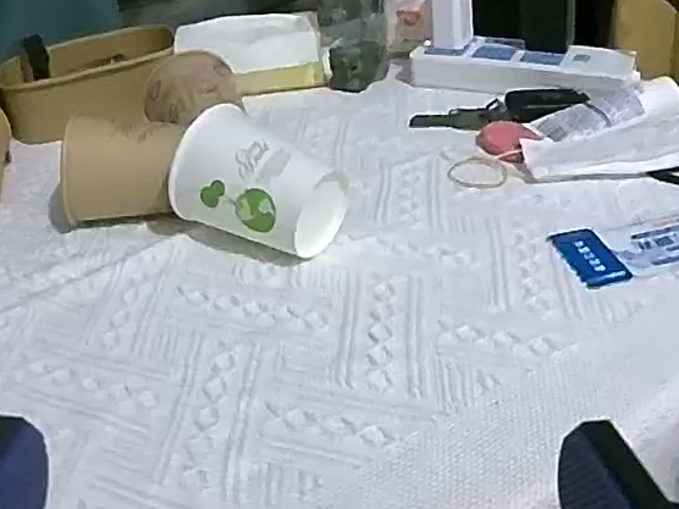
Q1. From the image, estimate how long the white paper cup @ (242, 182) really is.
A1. About 10 cm

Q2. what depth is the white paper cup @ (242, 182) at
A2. About 40 cm

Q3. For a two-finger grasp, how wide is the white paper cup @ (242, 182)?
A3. About 6 cm

